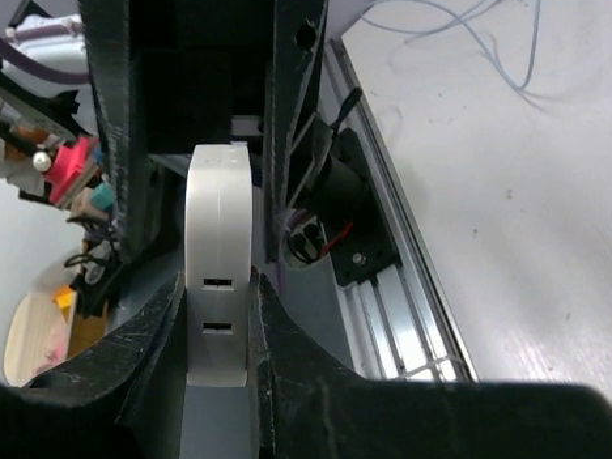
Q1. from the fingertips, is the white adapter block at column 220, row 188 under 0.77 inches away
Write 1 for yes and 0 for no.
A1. 0

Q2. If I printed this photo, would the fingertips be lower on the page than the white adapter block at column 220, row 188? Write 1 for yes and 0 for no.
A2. 1

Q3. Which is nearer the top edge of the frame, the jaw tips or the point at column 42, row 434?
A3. the jaw tips

